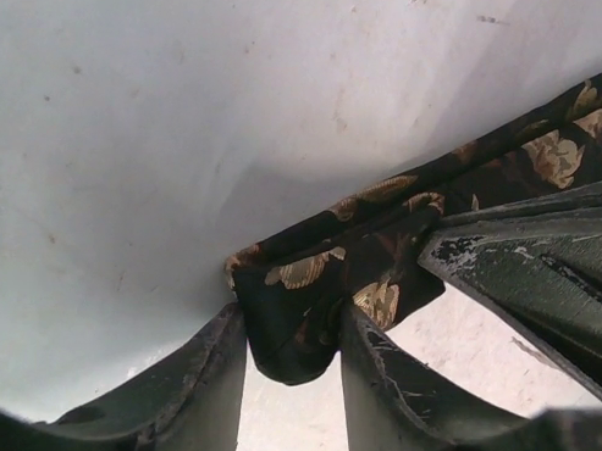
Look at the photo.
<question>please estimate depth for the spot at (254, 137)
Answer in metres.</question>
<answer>0.137 metres.</answer>
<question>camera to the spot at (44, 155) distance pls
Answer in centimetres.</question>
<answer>10.9 centimetres.</answer>
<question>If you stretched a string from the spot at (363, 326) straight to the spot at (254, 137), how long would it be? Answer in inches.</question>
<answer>2.2 inches.</answer>
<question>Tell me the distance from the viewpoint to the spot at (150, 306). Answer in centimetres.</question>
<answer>13.5 centimetres.</answer>
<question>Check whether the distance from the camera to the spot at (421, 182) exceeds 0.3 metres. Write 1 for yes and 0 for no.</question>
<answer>0</answer>
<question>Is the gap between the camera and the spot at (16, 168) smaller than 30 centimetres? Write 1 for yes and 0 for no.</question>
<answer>1</answer>
